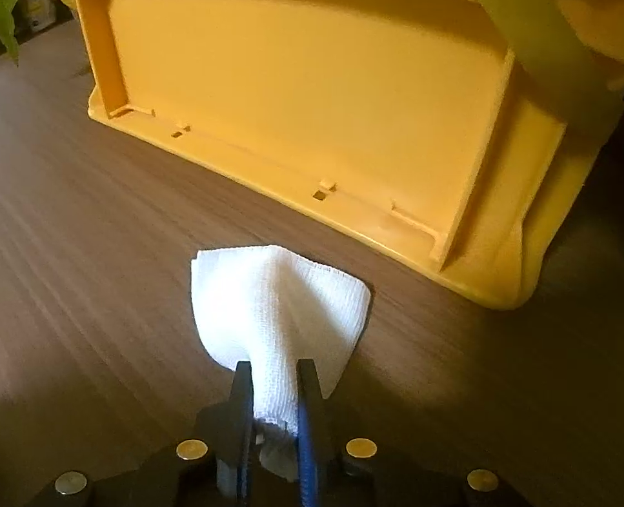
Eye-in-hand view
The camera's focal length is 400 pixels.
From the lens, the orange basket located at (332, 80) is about 0.14m away.
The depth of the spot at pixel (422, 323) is 0.15m.
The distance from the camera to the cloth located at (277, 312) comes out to 0.13m.
